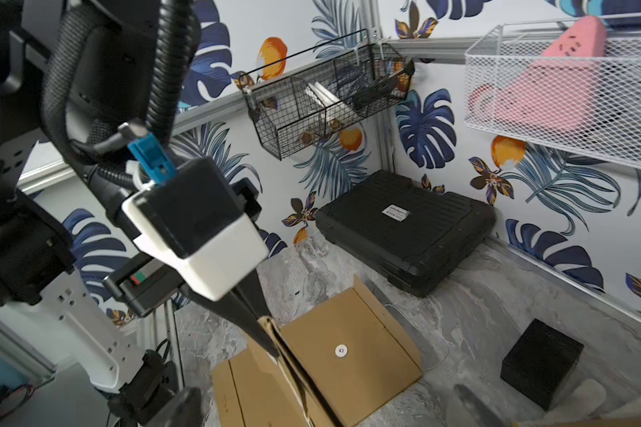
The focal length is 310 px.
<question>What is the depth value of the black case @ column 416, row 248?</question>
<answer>0.653m</answer>
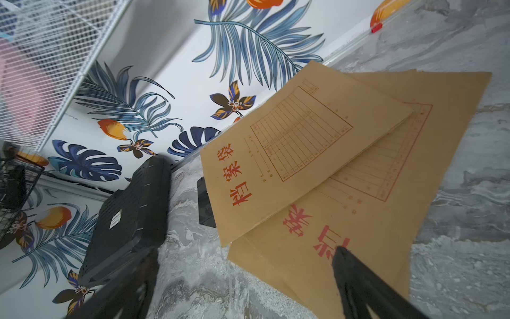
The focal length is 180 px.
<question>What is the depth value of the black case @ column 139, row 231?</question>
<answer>0.451m</answer>
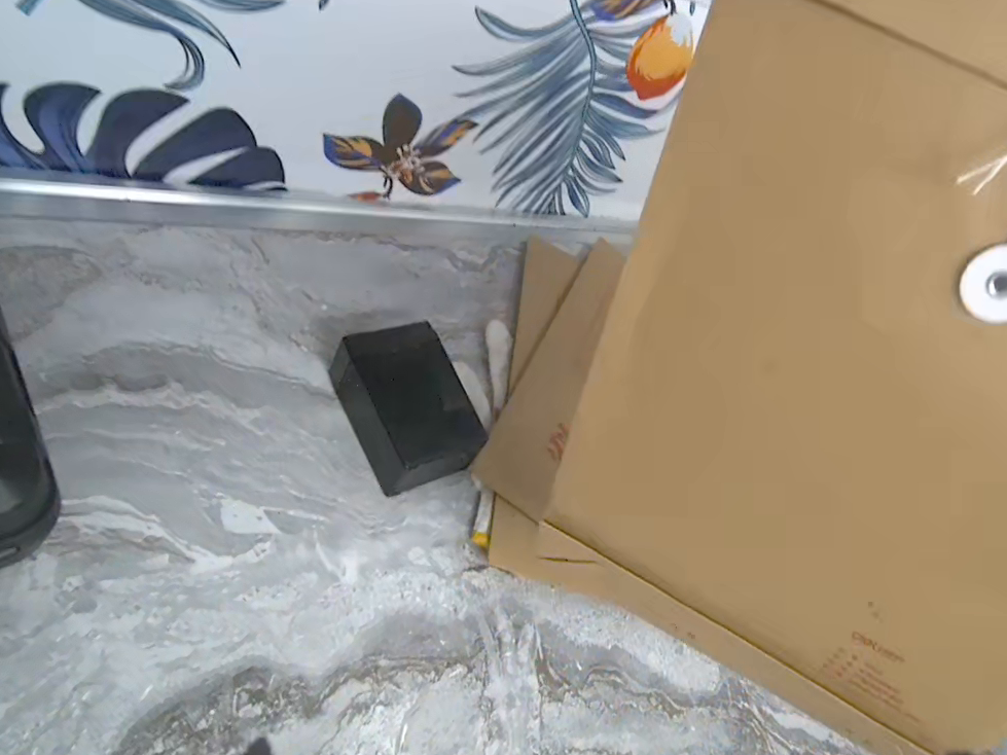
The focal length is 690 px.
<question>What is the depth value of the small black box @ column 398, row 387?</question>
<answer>0.478m</answer>
